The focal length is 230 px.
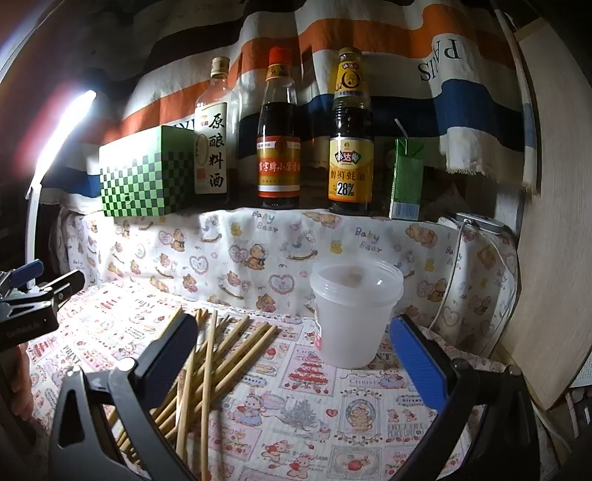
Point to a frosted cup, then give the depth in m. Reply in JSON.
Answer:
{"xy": [353, 315], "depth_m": 0.192}

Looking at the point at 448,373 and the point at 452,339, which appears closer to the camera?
the point at 448,373

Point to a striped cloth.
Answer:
[370,59]

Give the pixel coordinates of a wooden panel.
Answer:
[551,259]

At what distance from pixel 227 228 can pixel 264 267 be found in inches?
2.89

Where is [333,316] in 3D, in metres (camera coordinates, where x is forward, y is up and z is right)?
(0.204, -0.063, 0.036)

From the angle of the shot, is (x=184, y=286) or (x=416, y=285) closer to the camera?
(x=416, y=285)

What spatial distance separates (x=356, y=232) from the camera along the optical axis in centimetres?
26.9

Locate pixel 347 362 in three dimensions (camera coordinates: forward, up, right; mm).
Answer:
(217, -121, 57)

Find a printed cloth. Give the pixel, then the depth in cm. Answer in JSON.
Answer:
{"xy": [326, 414], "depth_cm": 16.2}

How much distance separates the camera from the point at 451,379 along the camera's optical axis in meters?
0.052

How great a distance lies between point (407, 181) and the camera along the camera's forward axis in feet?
0.843

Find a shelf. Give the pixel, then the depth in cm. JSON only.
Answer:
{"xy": [281, 213], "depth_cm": 28.8}

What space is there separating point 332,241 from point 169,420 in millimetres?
267

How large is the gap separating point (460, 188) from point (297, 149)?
1.005ft

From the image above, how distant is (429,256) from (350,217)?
0.120 metres

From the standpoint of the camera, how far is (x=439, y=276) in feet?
0.879

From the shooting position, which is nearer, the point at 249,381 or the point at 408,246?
the point at 249,381

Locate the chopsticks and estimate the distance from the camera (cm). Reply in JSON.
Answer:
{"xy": [218, 355], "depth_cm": 22.9}

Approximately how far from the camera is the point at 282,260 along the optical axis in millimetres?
302

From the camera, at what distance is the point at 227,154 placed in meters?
0.301

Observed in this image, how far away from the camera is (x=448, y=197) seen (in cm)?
32.2

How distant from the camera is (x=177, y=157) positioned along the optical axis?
28.9 cm
